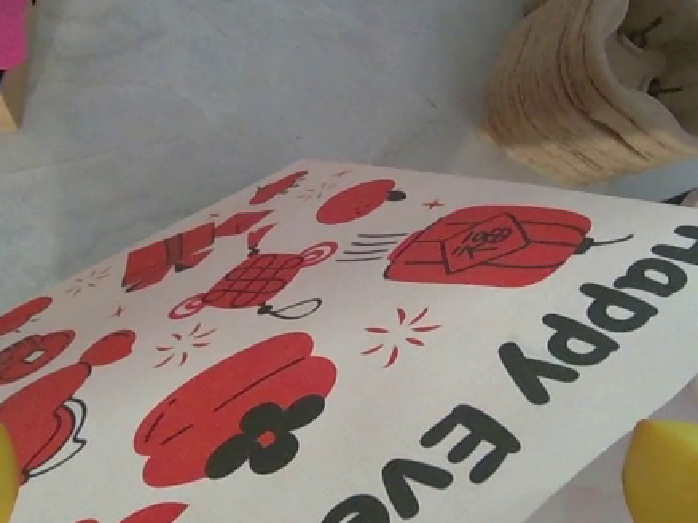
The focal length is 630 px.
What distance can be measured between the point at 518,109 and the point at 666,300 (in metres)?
0.254

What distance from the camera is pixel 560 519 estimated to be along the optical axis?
0.435 metres

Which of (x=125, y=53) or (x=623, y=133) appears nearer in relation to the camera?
(x=623, y=133)

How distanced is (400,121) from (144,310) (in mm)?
243

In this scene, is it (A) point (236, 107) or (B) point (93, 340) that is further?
(A) point (236, 107)

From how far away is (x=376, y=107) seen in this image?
0.424 metres

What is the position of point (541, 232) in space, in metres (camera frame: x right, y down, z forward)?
(0.058, -0.009, 0.193)

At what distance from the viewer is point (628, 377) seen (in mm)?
130

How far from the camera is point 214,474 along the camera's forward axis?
0.480 feet

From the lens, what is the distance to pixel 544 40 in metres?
0.352

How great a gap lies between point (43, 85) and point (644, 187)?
1.431 ft

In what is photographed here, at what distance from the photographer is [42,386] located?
223 mm

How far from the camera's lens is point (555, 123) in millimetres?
357

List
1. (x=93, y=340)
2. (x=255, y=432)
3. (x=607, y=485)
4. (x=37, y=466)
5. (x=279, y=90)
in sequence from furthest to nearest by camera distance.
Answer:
(x=607, y=485) → (x=279, y=90) → (x=93, y=340) → (x=37, y=466) → (x=255, y=432)

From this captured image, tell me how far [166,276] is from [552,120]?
231 mm

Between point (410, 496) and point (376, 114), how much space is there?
33.2 cm

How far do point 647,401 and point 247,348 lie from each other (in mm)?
112

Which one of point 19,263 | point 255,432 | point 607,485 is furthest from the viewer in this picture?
point 607,485

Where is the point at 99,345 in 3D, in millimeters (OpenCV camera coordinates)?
(-95, 32, 235)

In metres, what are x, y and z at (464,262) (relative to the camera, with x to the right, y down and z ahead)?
(0.035, 0.000, 0.192)

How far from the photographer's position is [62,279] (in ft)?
1.120

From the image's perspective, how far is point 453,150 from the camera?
441mm

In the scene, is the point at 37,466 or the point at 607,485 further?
the point at 607,485
